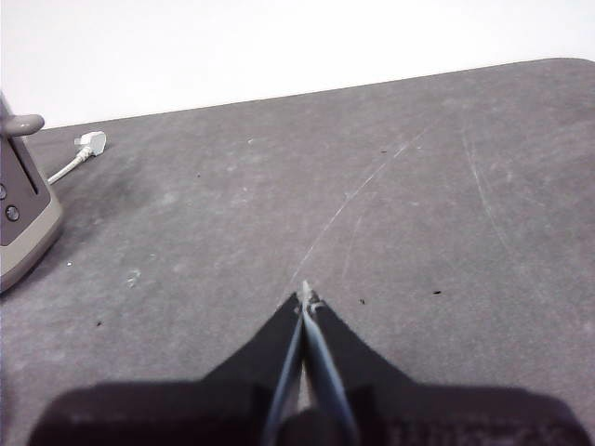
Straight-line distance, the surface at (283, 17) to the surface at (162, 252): forty-nine centimetres.
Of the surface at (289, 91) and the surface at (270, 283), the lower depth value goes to the surface at (270, 283).
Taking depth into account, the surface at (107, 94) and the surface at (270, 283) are sixty-one centimetres apart.
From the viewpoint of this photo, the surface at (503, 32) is seventy-one centimetres away.
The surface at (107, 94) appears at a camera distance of seventy-six centimetres.
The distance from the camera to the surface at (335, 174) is forty-eight centimetres.
